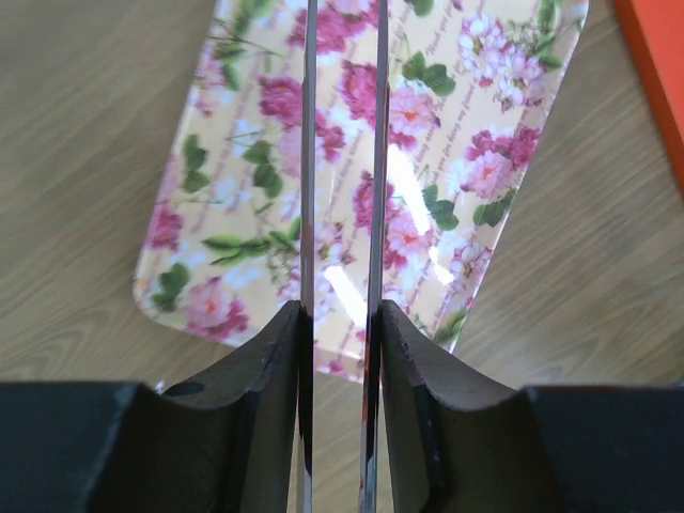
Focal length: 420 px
Is the flowered tray near (478, 64) rightward of where the gripper currently is? Answer yes or no.
yes
I'd like the distance from the camera to the orange box near (652, 21). Give it in millimetres. Reply in plain English.
From the viewpoint of this photo, the orange box near (652, 21) is 282 mm away.
How far is it, along the gripper's heading, from the fingertips to the flowered tray near (478, 64)? Give it in millimetres. Reply in plain English.
The forward distance from the fingertips along the approach axis to the flowered tray near (478, 64) is 191 mm.
To get my fingers lined up with the orange box near (652, 21), which way and how far do I move sideways? Give it in millimetres. Reply in plain English.
Relative to the jaws, the side-to-side position of the orange box near (652, 21) is 211 mm to the right.
